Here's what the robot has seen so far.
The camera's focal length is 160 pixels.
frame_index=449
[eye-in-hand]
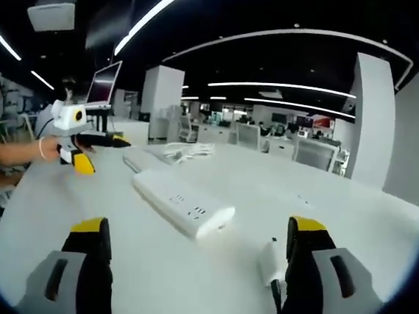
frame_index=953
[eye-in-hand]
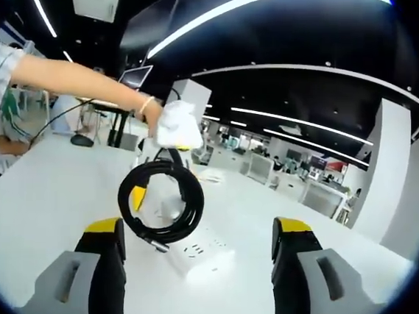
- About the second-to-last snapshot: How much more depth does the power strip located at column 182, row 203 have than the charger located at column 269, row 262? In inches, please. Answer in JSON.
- {"estimate_in": 3.9}
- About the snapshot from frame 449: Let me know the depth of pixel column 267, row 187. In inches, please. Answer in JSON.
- {"estimate_in": 16.2}
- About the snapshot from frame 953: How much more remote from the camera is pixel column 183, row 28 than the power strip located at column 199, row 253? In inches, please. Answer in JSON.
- {"estimate_in": 71.3}
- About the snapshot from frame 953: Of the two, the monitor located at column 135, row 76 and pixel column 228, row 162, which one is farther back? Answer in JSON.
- {"estimate": "pixel column 228, row 162"}
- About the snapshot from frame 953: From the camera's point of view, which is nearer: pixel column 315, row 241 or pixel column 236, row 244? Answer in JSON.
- {"estimate": "pixel column 315, row 241"}
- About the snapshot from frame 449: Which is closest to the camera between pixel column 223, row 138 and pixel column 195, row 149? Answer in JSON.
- {"estimate": "pixel column 195, row 149"}
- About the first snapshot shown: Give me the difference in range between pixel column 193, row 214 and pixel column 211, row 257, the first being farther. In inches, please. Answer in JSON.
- {"estimate_in": 1.7}
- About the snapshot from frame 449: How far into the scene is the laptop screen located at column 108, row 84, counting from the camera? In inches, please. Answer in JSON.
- {"estimate_in": 24.3}
